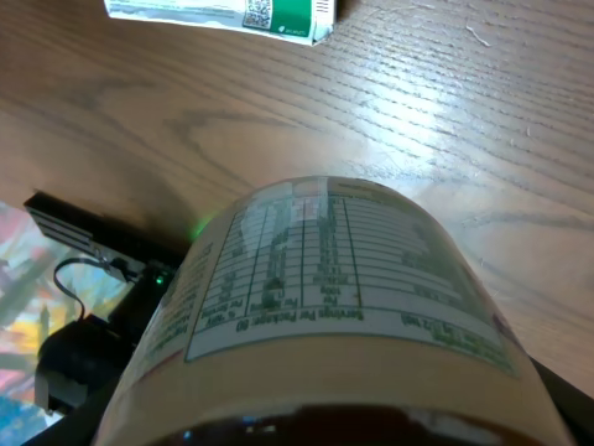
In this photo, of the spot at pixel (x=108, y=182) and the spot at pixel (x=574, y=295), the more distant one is the spot at pixel (x=108, y=182).
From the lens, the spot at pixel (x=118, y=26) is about 261 mm away.
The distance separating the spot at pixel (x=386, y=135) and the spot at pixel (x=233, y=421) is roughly 204 mm.
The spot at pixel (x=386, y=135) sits 229 mm from the camera.
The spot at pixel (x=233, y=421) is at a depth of 47 mm.
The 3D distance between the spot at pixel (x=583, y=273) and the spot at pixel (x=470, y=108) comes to 128 mm.
